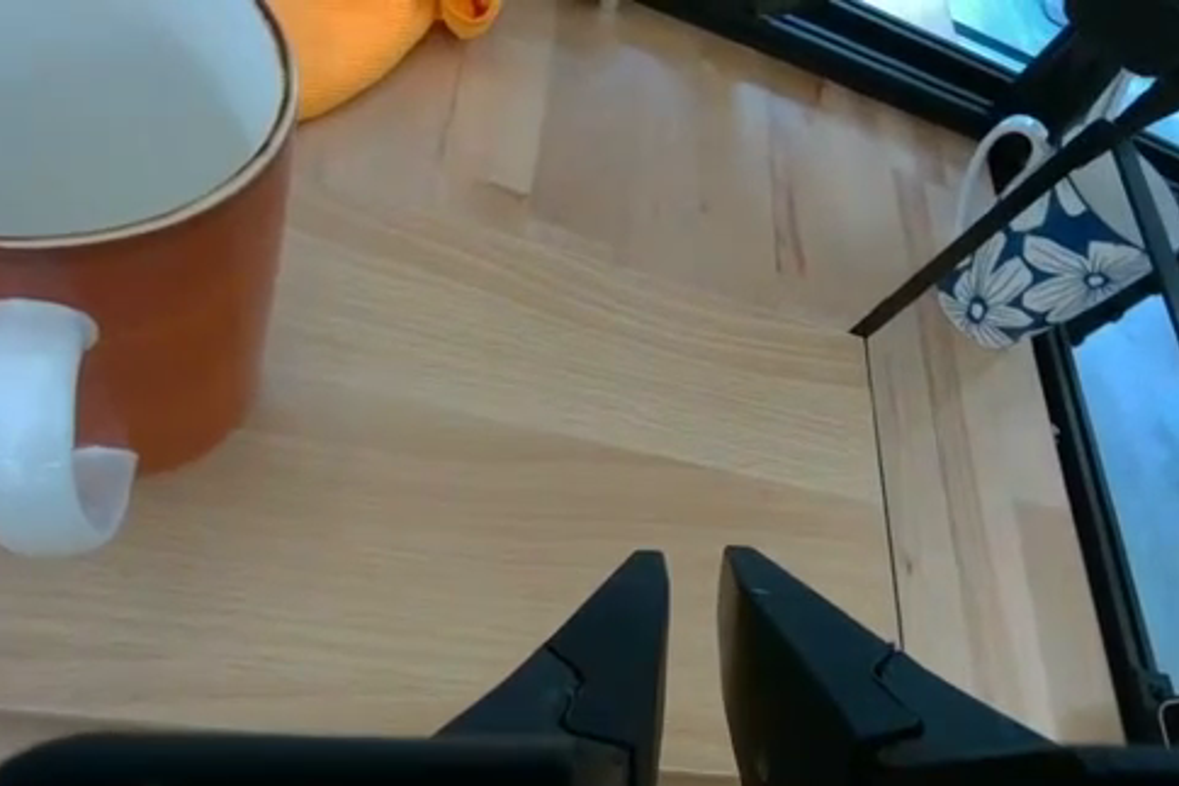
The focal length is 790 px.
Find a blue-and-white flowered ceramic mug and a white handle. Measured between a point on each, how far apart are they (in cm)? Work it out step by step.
Blue-and-white flowered ceramic mug: at (1065, 256), depth ≈ 40.7 cm
White handle: at (49, 487), depth ≈ 13.4 cm
Offset in the image plane ≈ 34.7 cm
Depth offset = 40.7 - 13.4 = 27.3 cm
Straight-line distance = sqrt(offset in the image plane^2 + depth offset^2) = sqrt(34.7^2 + 27.3^2) = 44.2 cm
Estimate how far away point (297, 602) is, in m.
0.231
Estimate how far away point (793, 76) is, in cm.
53.4
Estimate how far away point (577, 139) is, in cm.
42.7
